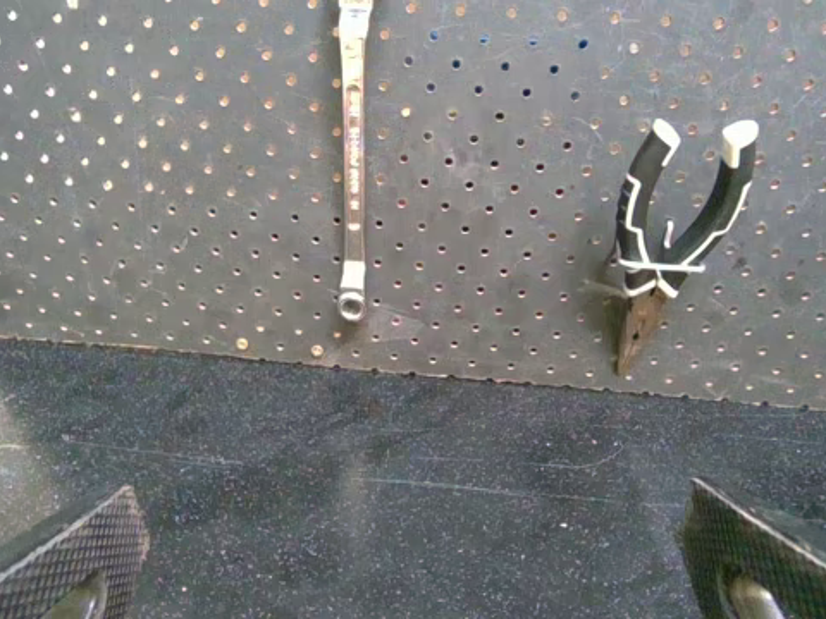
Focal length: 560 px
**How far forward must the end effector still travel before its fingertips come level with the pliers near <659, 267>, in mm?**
roughly 216 millimeters

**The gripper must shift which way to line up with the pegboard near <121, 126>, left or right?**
left

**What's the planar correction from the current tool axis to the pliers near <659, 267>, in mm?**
127 millimeters right, 38 millimeters down

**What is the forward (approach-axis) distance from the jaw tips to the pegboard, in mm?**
roughly 263 millimeters

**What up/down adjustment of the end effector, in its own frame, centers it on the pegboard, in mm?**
25 millimeters up

